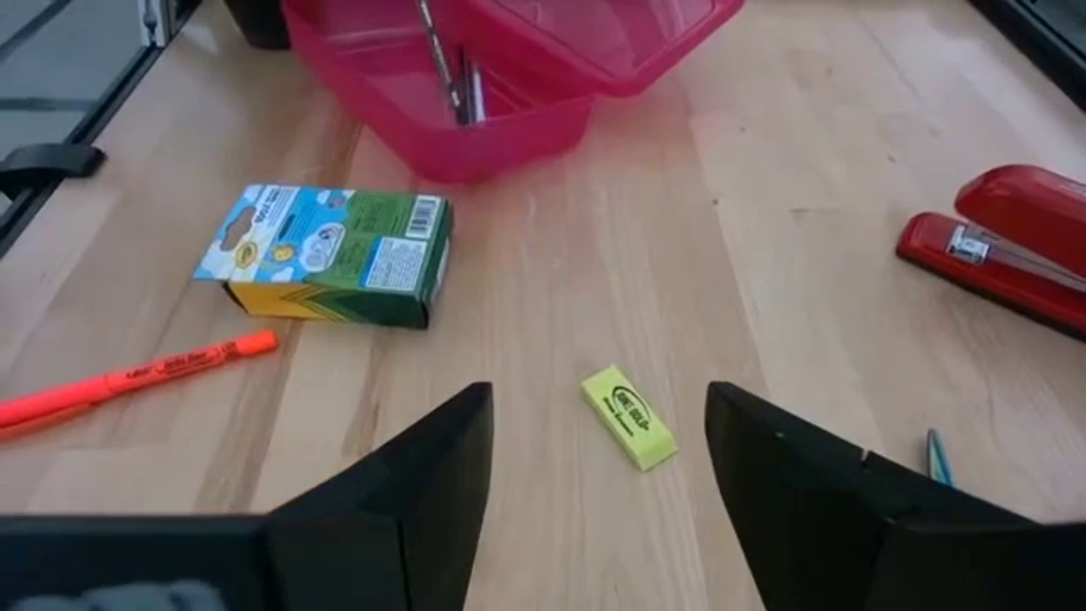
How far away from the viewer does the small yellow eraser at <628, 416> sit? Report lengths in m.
0.250 meters.
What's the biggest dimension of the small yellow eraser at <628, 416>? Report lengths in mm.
49 millimeters.
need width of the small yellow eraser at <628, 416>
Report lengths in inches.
0.8 inches.
